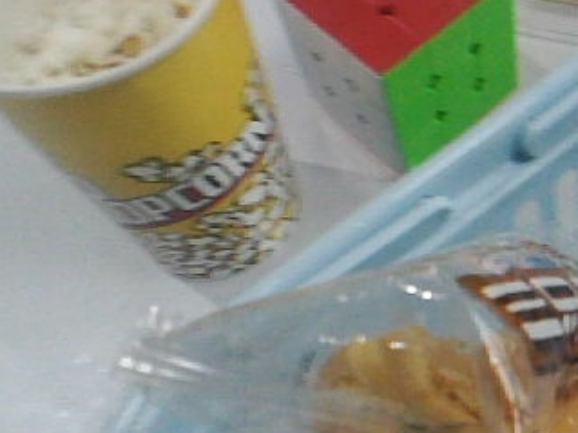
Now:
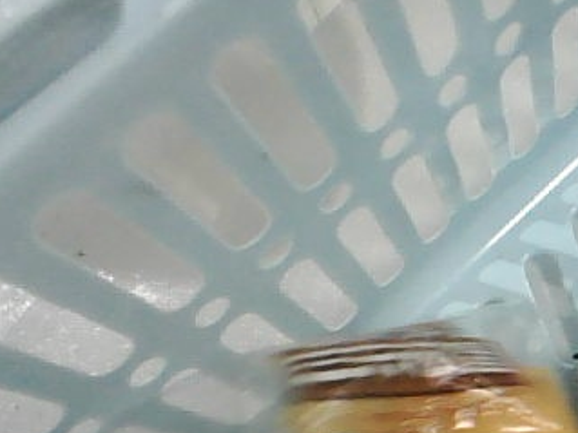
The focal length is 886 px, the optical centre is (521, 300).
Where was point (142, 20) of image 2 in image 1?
[457, 222]
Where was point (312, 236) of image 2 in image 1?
hidden
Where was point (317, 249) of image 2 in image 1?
hidden
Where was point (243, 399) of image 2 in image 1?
out of view
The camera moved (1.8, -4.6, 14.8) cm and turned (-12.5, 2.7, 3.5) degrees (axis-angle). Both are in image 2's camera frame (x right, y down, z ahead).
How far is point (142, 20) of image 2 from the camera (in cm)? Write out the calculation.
Same point in image 1: (457, 222)
Lens distortion: small
With the camera's turn undone = (457, 222) rotated by (12.5, -2.7, -3.5) degrees = (400, 25)
Shift in x = 400 - 142 = 258 px
Pixels from centre = 400 - 521 = -121 px
Depth = (focal length × move right - pixels from centre × move ahead) / shift = (886 × 1.8 - (-121) × 14.8) / 258 = (1594.8 - (-1790.8)) / 258 = 3385.6 / 258 = 13.1 cm
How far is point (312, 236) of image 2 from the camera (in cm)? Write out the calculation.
Same point in image 1: hidden, so can't triangulate
Depth ≈ 21.3 cm
